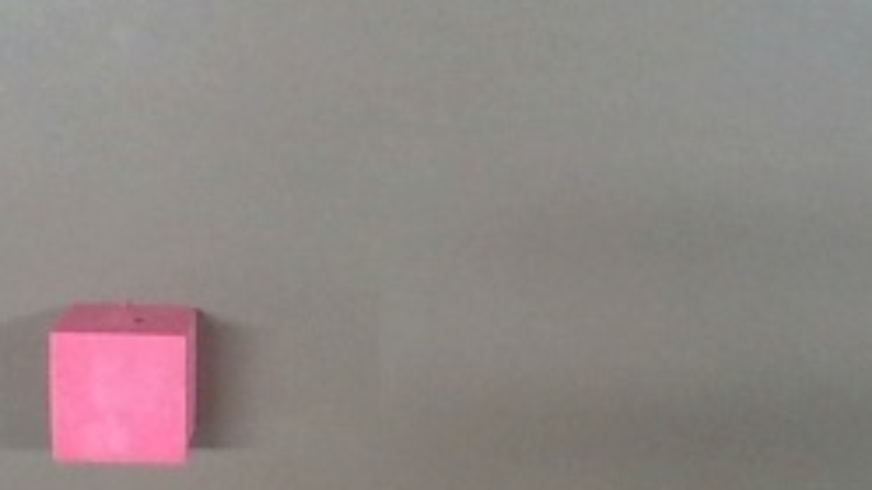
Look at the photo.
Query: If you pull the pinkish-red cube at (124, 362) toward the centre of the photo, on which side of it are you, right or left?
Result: right
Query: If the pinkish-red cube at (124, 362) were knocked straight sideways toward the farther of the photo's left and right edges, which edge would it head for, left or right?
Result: right
